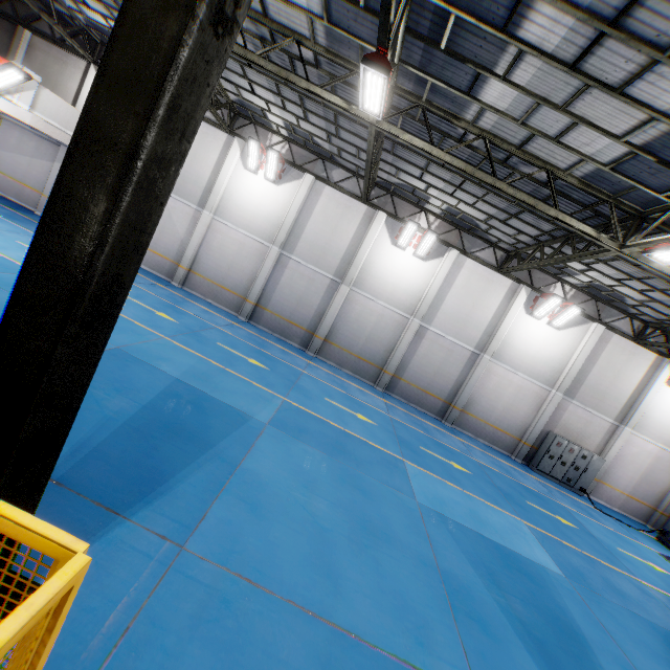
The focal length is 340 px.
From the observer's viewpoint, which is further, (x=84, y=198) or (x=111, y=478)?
(x=111, y=478)

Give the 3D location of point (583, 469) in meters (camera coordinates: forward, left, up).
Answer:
(16.84, -12.50, -6.76)

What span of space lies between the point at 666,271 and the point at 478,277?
26.0ft

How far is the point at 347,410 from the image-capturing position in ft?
38.6

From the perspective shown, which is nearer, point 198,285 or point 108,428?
point 108,428

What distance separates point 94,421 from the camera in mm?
5289

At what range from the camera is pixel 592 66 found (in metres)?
6.00

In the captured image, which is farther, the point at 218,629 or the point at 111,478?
the point at 111,478

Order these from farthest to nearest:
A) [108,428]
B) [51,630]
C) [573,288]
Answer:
[573,288] > [108,428] > [51,630]

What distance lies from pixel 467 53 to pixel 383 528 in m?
9.74

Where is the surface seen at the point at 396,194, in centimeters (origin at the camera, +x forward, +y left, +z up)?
(1653, -302, 695)

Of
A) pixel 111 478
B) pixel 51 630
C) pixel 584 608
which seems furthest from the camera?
pixel 584 608

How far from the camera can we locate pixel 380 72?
6457mm

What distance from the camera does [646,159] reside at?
24.1ft

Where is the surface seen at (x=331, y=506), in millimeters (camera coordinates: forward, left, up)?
(6184, 68, -3159)

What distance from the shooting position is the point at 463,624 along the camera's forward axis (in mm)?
5020

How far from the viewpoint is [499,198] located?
39.7 ft

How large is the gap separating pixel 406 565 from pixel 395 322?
12.6m

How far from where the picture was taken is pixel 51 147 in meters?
17.4

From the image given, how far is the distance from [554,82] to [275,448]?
9341 millimetres

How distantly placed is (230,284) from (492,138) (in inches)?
515

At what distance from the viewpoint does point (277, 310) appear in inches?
687

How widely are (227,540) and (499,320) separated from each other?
16140 millimetres
